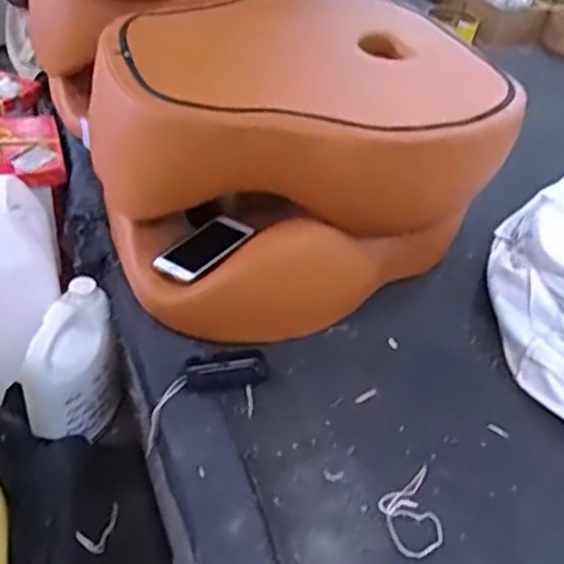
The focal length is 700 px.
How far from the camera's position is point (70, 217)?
4.245ft

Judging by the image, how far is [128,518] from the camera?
1072 millimetres

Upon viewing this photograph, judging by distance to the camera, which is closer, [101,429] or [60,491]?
[60,491]

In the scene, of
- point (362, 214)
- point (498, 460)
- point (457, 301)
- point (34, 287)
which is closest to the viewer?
point (498, 460)

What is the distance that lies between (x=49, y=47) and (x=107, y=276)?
52.0 cm

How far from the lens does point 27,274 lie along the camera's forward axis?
3.926 ft

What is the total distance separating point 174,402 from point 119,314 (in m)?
0.25

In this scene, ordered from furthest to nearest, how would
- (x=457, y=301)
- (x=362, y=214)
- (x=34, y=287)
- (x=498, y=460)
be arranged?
(x=34, y=287), (x=457, y=301), (x=362, y=214), (x=498, y=460)

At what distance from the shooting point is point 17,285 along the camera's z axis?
1.19 metres

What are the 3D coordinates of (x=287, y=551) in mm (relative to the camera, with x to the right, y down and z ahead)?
(5, 290, 760)

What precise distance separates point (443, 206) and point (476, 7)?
1387 millimetres

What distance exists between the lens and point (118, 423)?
1.25 metres

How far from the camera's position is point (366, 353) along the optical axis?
1003mm

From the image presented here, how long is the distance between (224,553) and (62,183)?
87.3 cm

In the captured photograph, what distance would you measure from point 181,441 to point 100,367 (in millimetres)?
321

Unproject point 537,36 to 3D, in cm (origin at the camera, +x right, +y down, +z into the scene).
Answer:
(75.5, -72.6, 207.5)

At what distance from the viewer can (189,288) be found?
3.198ft

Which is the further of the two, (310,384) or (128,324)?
(128,324)

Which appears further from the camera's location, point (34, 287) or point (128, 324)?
point (34, 287)

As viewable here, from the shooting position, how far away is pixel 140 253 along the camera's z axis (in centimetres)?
106.7

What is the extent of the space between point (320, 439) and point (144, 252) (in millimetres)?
401

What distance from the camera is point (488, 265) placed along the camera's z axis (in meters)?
1.15

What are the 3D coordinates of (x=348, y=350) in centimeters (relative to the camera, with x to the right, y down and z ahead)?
(9.4, 9.7, 100.4)
